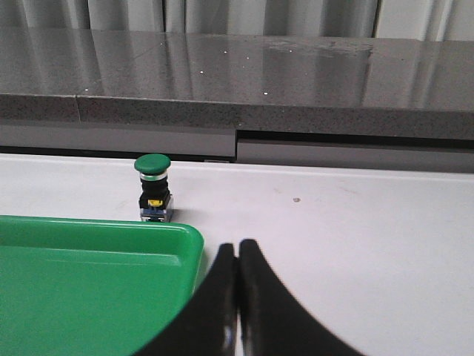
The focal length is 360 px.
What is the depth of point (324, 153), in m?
0.55
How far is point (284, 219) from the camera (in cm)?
43.4
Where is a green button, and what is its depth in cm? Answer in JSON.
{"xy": [153, 163], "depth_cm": 38.6}
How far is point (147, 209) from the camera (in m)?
0.40
